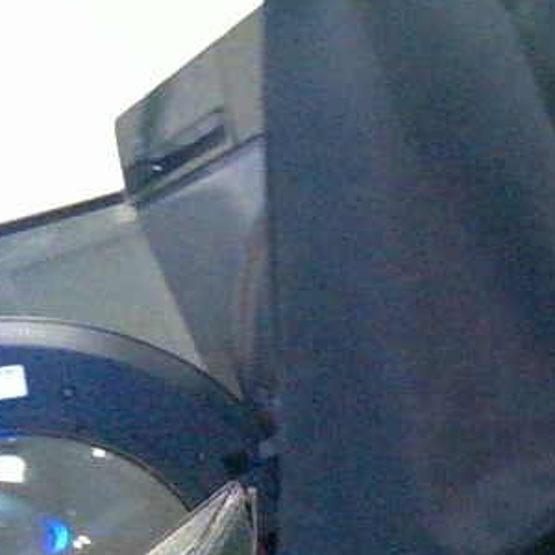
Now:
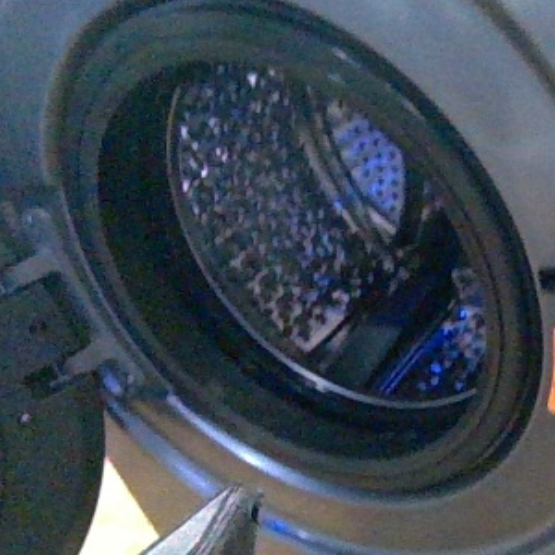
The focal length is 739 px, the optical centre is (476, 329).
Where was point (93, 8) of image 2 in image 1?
hidden
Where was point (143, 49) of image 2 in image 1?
hidden
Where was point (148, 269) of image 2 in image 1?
hidden
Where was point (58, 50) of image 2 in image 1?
hidden
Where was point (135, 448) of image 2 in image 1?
out of view
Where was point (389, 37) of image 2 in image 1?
out of view
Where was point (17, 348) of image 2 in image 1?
[258, 512]
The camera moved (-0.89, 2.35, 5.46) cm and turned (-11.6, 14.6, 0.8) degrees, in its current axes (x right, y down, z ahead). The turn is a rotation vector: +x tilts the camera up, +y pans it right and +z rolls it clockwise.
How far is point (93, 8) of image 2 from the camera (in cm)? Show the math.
Same point in image 1: hidden, so can't triangulate
Depth ≈ 41.3 cm
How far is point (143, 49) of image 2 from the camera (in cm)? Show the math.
Same point in image 1: hidden, so can't triangulate
Depth ≈ 42.1 cm
